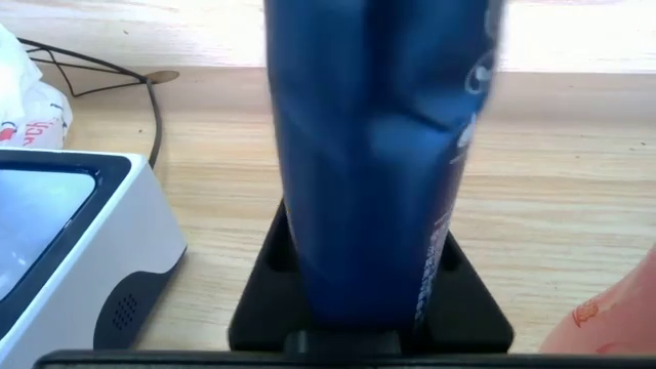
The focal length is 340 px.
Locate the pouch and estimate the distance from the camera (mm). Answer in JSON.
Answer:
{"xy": [379, 174], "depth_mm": 48}

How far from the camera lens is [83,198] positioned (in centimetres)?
14.3

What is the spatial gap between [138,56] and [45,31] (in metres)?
0.117

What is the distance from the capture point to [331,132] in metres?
0.046

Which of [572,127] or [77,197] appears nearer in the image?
[77,197]

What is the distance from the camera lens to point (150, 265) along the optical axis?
0.162 meters

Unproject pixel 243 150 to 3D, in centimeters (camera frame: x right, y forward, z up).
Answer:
(-7.2, 29.2, 2.9)

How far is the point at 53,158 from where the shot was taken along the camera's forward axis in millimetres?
162

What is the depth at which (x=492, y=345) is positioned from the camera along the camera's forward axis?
0.207ft

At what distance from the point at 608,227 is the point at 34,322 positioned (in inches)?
11.31

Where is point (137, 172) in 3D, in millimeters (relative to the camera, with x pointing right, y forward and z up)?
(-86, 154, 5)

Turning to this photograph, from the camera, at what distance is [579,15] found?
344 mm

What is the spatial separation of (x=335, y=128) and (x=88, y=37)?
52.8 centimetres

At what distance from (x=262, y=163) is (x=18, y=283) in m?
0.175

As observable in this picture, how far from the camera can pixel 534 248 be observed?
0.199 metres

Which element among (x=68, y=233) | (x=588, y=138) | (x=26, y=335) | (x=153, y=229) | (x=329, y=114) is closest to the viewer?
(x=329, y=114)

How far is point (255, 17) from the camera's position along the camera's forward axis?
40.2 centimetres

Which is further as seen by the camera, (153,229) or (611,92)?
(611,92)
